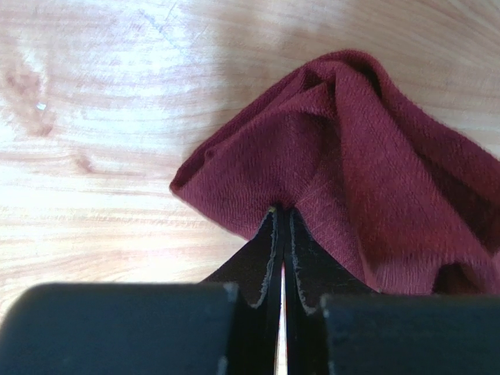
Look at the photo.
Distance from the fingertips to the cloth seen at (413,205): 0.066 metres.
